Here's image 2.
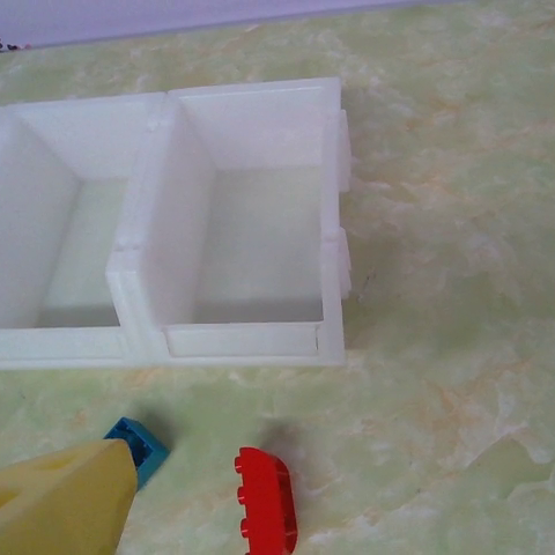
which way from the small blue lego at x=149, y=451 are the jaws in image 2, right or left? right
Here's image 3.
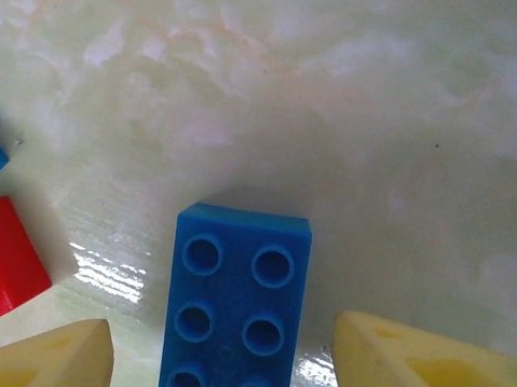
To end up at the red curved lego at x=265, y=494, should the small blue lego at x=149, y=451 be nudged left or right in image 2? right
